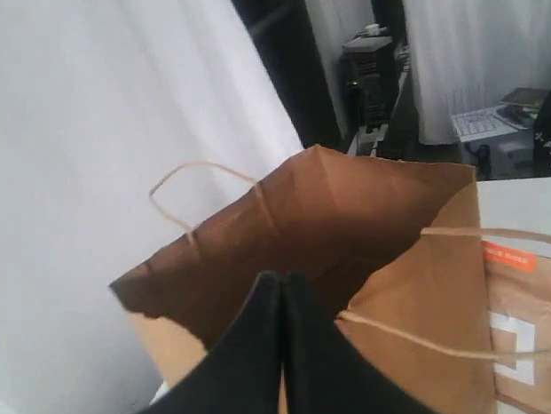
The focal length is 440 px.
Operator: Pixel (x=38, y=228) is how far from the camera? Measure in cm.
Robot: 50.7
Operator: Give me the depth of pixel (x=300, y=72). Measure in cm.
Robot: 234.7
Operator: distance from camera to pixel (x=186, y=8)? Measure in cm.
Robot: 68.6
